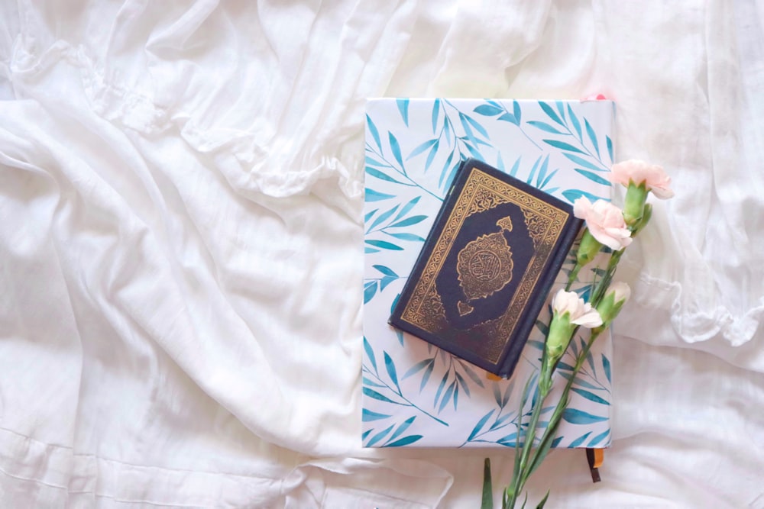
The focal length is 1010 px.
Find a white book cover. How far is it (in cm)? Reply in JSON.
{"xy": [402, 230], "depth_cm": 62.0}
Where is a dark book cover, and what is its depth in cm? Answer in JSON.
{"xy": [486, 267], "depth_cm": 60.5}
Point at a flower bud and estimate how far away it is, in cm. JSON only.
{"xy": [568, 322], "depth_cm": 57.5}
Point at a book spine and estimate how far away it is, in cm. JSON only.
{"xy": [542, 294], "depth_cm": 60.4}
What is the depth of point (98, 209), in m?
0.64
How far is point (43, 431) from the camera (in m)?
0.63
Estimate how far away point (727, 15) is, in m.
0.63
